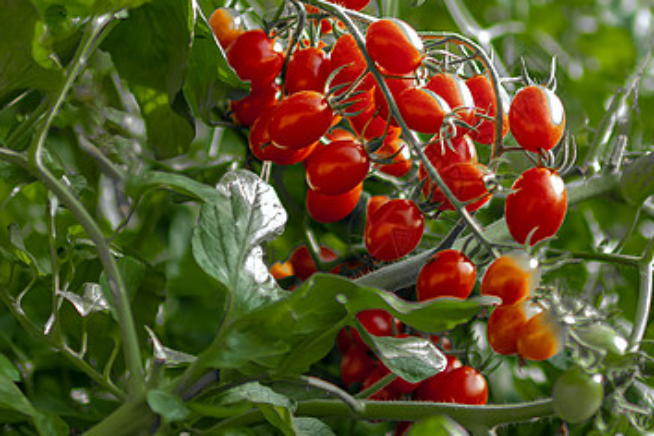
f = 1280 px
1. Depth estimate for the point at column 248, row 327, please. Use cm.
49.4
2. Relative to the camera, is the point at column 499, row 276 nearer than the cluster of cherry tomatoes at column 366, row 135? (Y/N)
Y
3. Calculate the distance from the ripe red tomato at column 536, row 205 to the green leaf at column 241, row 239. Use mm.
120
